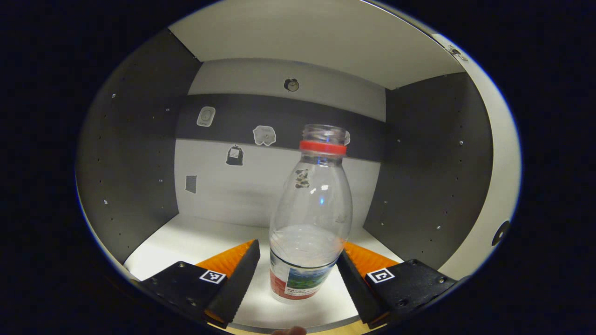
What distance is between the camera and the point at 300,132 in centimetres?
29.4

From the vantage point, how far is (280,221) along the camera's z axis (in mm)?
94

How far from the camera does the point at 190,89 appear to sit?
0.23 m

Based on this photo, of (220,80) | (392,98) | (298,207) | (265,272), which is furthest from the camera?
(392,98)

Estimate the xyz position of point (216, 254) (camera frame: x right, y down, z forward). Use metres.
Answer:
(-0.141, 0.169, 0.193)

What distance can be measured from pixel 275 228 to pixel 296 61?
0.36m

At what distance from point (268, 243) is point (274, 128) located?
26.7cm

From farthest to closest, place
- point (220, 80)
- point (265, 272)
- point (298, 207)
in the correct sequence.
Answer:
point (220, 80), point (265, 272), point (298, 207)

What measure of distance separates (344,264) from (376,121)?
1.143 feet

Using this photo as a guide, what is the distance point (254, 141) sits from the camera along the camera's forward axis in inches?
11.21

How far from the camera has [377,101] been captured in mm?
302

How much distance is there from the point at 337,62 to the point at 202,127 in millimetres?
335

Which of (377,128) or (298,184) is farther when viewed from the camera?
(377,128)

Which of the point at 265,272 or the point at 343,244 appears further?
the point at 265,272

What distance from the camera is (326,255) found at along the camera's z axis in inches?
3.40

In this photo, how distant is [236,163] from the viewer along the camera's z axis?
0.948 feet

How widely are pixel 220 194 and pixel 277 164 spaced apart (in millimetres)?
154

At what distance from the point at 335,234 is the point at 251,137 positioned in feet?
0.84

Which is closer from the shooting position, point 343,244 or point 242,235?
point 343,244

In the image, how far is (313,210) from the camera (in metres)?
0.09

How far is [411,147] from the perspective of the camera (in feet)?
0.77

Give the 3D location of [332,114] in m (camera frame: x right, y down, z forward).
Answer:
(0.077, -0.136, 0.294)

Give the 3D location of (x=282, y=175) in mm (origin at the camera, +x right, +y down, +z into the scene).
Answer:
(-29, 13, 309)
